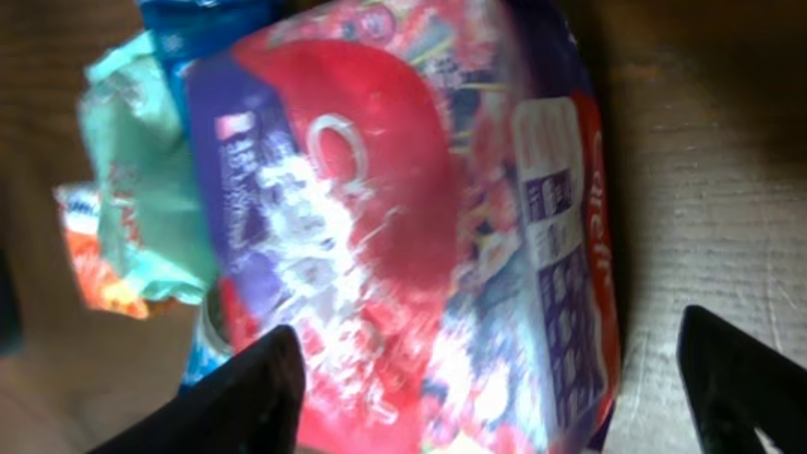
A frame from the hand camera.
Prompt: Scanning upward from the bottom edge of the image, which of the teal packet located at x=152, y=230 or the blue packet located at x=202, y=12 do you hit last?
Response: the blue packet

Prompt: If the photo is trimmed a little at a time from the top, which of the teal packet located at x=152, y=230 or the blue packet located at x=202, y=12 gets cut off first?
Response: the blue packet

